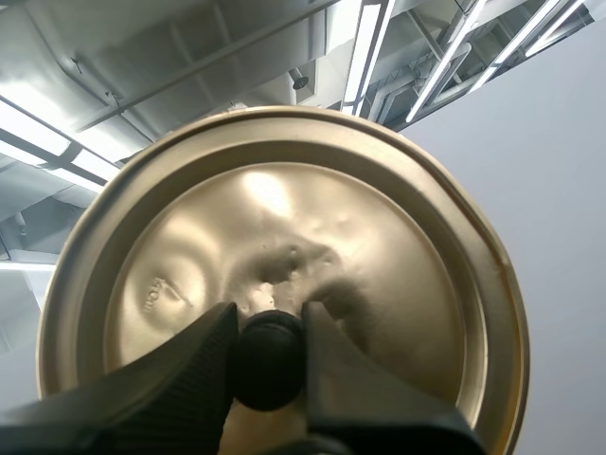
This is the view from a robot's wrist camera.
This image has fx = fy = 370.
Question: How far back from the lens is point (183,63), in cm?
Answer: roughly 120.7 cm

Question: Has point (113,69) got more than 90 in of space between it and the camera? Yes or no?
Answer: no

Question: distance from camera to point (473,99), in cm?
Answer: roughly 41.5 cm

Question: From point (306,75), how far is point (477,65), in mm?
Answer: roughly 1609 mm

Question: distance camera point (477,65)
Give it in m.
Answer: roughly 2.577 m

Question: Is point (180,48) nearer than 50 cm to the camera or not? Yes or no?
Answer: no

